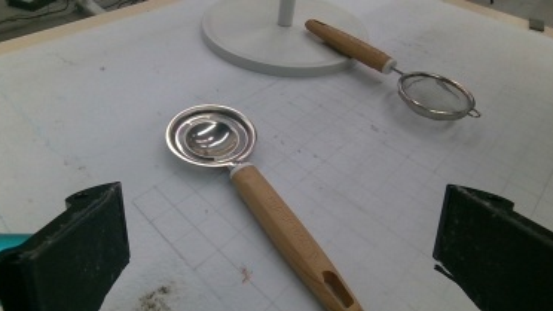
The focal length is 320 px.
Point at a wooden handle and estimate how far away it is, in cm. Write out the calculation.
Position in the image: (290, 237)
Edge pixels: (283, 254), (309, 234)
Apparent span = sqrt((309 - 283)^2 + (254 - 234)^2) = 33 px
Actual span: about 2.0 cm
Depth = focal length * actual span / apparent span = 320 * 2.0 / 33 = 19.4 cm
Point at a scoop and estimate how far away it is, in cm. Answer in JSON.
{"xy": [210, 134], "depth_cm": 26.3}
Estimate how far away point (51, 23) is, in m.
1.678
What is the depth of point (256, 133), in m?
0.269
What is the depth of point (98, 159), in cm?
25.5
